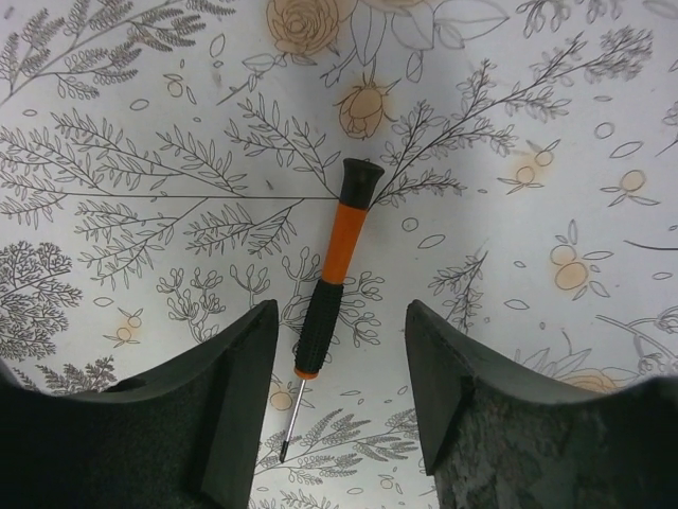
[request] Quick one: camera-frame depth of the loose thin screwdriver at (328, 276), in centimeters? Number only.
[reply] 16.7
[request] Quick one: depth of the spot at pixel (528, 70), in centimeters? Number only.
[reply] 14.9
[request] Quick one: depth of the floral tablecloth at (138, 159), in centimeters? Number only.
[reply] 17.0
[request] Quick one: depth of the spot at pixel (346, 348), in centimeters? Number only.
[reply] 18.5
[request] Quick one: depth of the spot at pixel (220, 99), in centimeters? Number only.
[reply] 16.1
